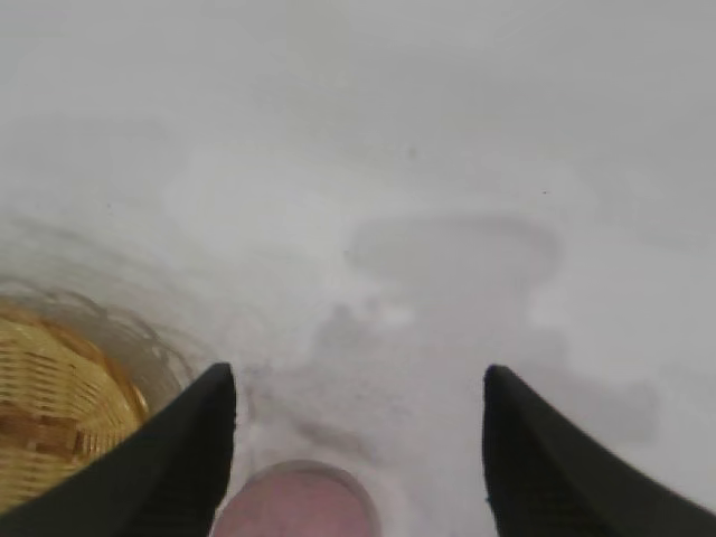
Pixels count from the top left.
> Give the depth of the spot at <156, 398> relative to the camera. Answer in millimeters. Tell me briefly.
The spot at <156, 398> sits about 246mm away.
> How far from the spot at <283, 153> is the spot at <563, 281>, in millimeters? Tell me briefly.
Just about 128mm.
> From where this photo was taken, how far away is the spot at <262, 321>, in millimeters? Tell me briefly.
Maybe 243mm.
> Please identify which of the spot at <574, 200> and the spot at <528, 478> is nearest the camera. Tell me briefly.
That's the spot at <528, 478>.
